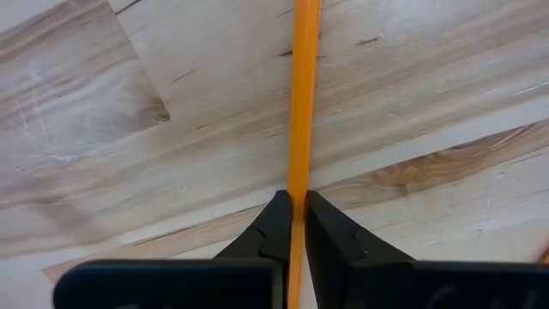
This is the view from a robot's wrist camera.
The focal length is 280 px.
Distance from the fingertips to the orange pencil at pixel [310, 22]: 6.5 cm.
